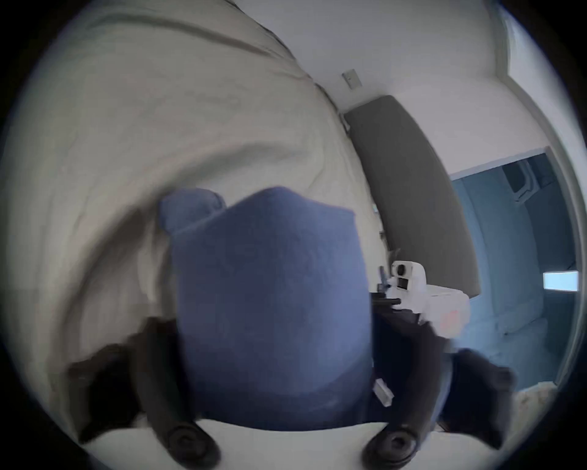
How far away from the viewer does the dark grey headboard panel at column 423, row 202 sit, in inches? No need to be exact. 29 in.
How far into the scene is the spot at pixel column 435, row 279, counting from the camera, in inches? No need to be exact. 26 in.
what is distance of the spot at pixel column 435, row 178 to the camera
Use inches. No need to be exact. 28 in.
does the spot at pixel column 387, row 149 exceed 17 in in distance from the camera Yes.
